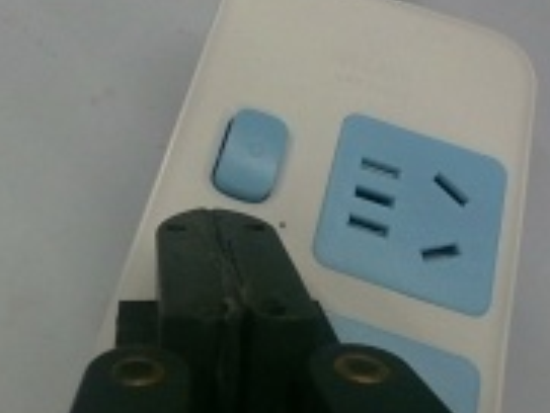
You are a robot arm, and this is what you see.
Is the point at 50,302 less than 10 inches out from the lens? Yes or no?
Yes.
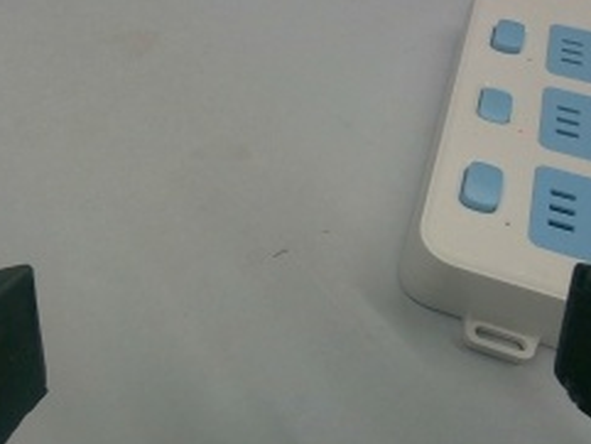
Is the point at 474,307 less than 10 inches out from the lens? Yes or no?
Yes.
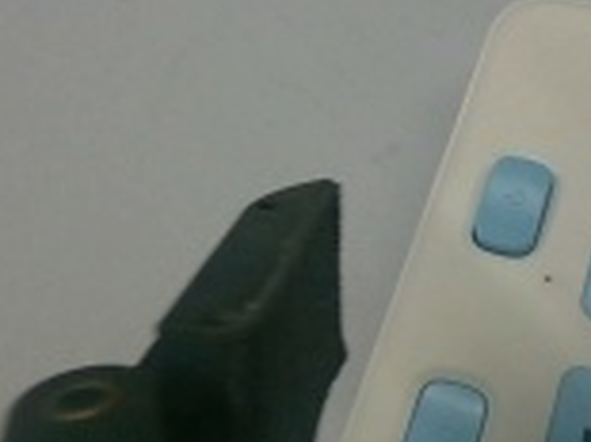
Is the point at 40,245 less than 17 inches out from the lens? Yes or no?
Yes.
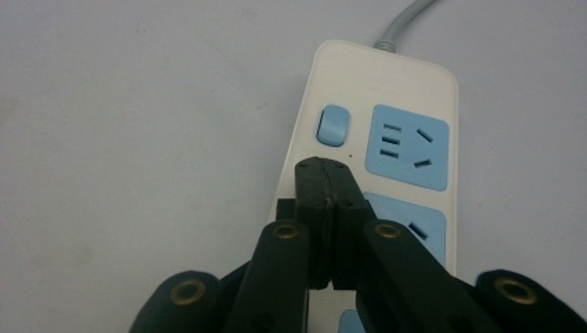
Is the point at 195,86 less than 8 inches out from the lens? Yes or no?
Yes.
